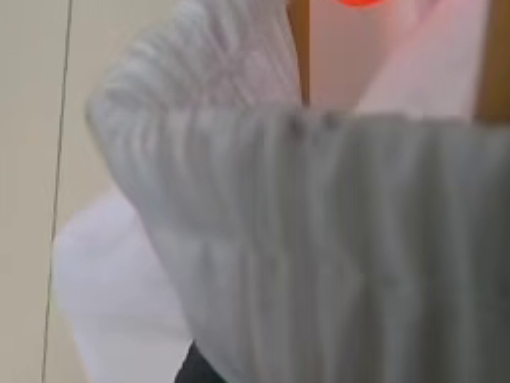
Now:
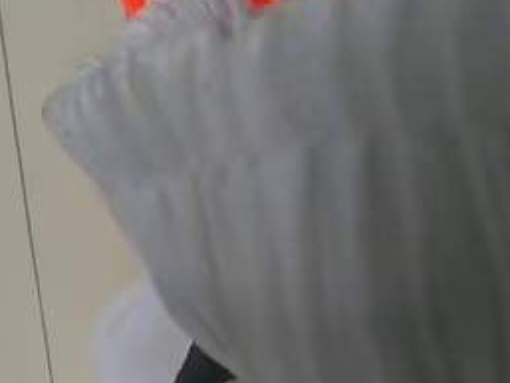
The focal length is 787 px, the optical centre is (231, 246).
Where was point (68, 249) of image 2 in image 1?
[102, 29]
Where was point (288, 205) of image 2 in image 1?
moved
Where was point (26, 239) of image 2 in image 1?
[64, 19]
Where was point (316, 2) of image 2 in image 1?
moved
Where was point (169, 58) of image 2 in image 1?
moved
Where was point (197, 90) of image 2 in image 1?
moved
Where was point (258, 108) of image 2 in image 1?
moved
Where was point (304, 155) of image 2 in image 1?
moved
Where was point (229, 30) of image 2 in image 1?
moved
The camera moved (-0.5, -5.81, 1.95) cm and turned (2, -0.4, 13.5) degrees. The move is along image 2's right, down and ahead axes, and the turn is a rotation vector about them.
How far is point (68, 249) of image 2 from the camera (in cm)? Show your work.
In image 1: (102, 29)
Lens distortion: small
Without the rotation = (102, 29) rotated by (-2, 0.4, -13.5) degrees = (65, 93)
Disparity in y = 93 - 249 = -156 px
Pixels from centre = 93 - 246 = -153 px
Depth = (focal length * move down - pixels from centre * move ahead) / disparity = (787 * (-5.81) - (-153) * 1.95) / (-156) = (-4572.47 - (-298.35)) / (-156) = -4274.12 / (-156) = 27.4 cm
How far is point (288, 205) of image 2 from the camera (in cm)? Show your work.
In image 1: it moved, so can't triangulate
Estimated depth ≈ 7.0 cm
